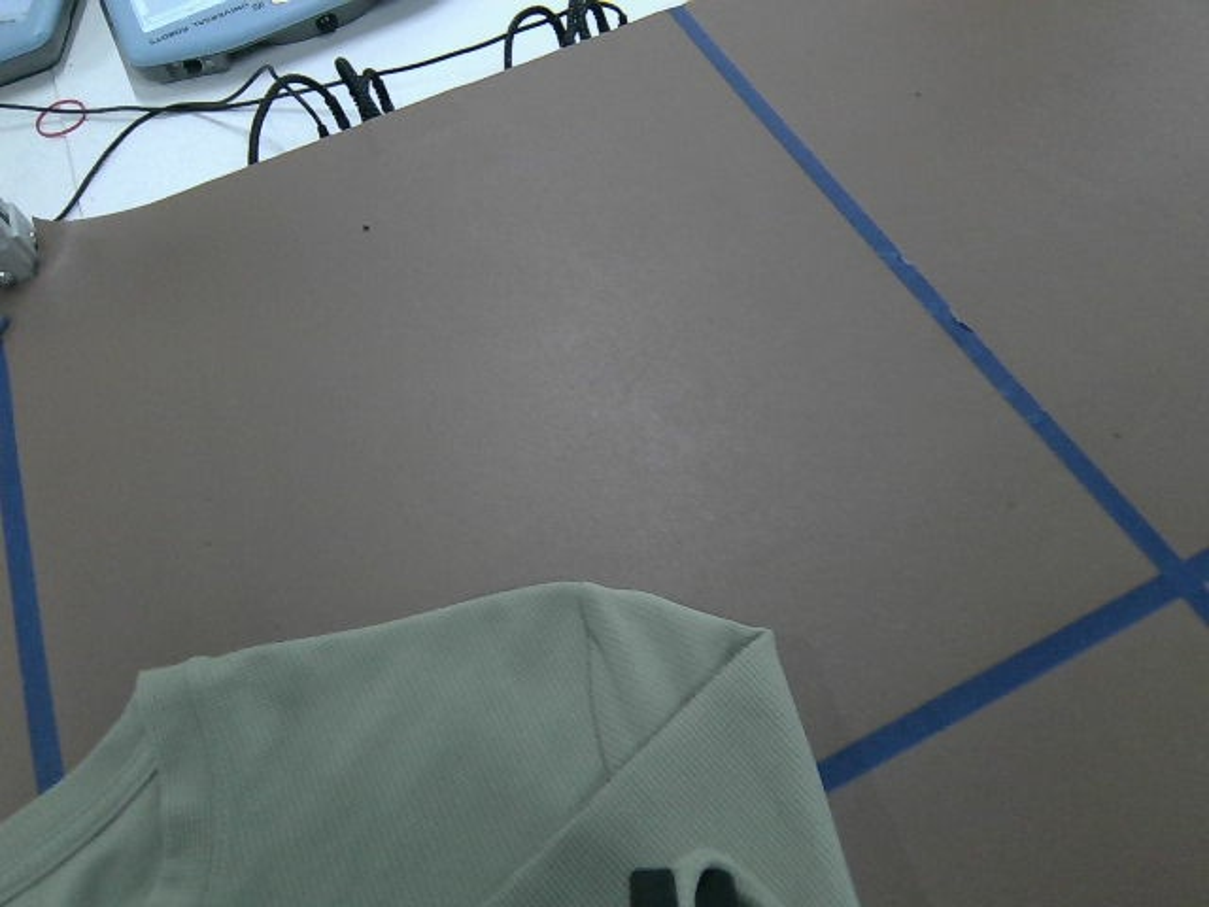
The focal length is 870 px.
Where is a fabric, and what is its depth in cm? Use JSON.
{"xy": [518, 747], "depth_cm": 30.2}
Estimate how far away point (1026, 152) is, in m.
0.429
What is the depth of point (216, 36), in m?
0.664
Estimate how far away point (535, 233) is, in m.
0.429
